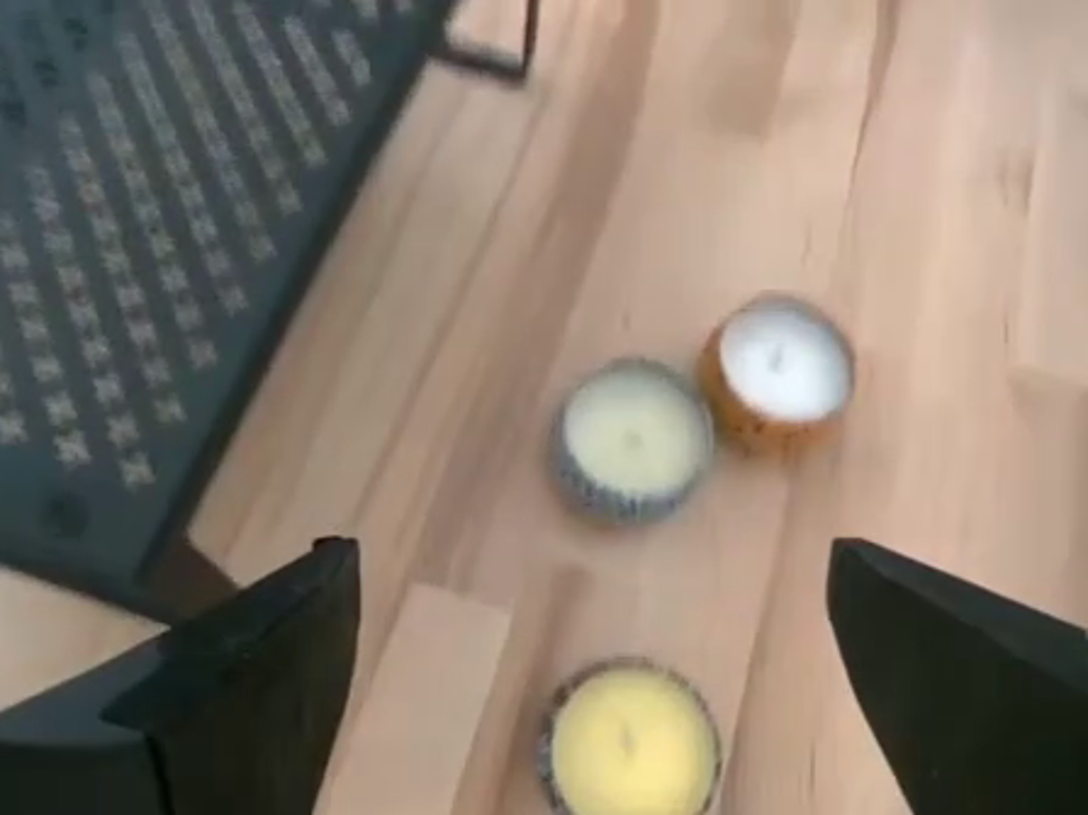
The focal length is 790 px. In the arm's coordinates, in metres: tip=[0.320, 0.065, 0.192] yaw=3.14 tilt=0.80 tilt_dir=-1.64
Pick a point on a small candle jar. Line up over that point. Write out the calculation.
Small candle jar: at (631, 738)
Going straight down, the gripper lands at: (527, 728)
Gap right in the image ≈ 0.033 m
Gap up in the image ≈ -0.006 m
Image right, in the arm's axes = (cos(yaw), sin(yaw)) = (cos(3.14), sin(3.14)) = (-1.000, 0.002)
Image up, in the arm's axes = (-sin(yaw), cos(yaw)) = (-0.002, -1.000)
Move = gap right · image right + gap up · image up = 0.033 · (-1.000, 0.002) + (-0.006) · (-0.002, -1.000) = (-0.033, 0.006) m
New position = tip + move = (0.320, 0.065) + (-0.033, 0.006) = (0.287, 0.071) m
Length of the move = √((-0.033)² + 0.006²) = 0.034 m
Lined up already (within 0.02 m)? 0.034 ≥ 0.02, so no
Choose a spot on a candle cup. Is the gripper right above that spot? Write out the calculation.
Candle cup: at (777, 361)
Going straight down, the gripper lands at: (527, 728)
Gap right in the image ≈ 0.100 m
Gap up in the image ≈ 0.138 m
Image right, in the arm's axes = (cos(yaw), sin(yaw)) = (cos(3.14), sin(3.14)) = (-1.000, 0.002)
Image up, in the arm's axes = (-sin(yaw), cos(yaw)) = (-0.002, -1.000)
Move = gap right · image right + gap up · image up = 0.100 · (-1.000, 0.002) + 0.138 · (-0.002, -1.000) = (-0.100, -0.138) m
New position = tip + move = (0.320, 0.065) + (-0.100, -0.138) = (0.220, -0.073) m
Length of the move = √((-0.100)² + (-0.138)²) = 0.170 m
Lined up (within 0.02 m)? 0.170 ≥ 0.02, so no
